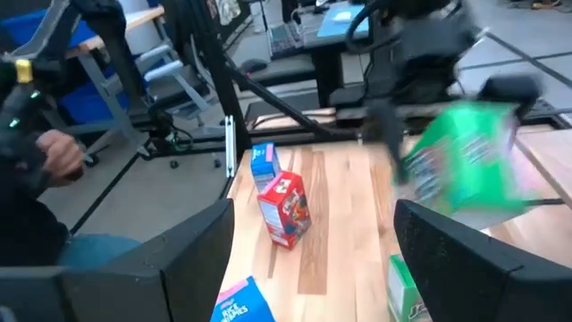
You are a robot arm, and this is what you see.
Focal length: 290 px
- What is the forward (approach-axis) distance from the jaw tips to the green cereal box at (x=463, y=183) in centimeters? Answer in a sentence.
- The forward distance from the fingertips along the gripper's axis to the green cereal box at (x=463, y=183) is 5.9 centimeters.
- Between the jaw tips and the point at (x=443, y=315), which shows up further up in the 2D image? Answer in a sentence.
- The jaw tips are further up in the 2D image.
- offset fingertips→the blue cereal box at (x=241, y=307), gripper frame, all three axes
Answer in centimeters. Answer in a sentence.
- Relative to the jaws and in their own frame, the blue cereal box at (x=241, y=307) is 6.5 centimeters left, 20.8 centimeters down and 14.9 centimeters forward.
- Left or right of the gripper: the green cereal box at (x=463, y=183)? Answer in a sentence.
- In this image, the green cereal box at (x=463, y=183) sits on the gripper's right.
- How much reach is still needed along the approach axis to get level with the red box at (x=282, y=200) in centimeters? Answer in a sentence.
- The approach-axis offset between the TCP and the red box at (x=282, y=200) is 31.0 centimeters.
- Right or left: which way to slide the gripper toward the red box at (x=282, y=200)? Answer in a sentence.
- Relative to my fingers, the red box at (x=282, y=200) is on my left.
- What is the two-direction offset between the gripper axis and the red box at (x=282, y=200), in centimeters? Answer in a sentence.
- The in-plane displacement from the gripper axis to the red box at (x=282, y=200) amounts to 2.2 centimeters left and 15.9 centimeters down.
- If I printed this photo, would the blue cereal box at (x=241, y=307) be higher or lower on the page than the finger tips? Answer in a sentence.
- The blue cereal box at (x=241, y=307) is lower in the photo.
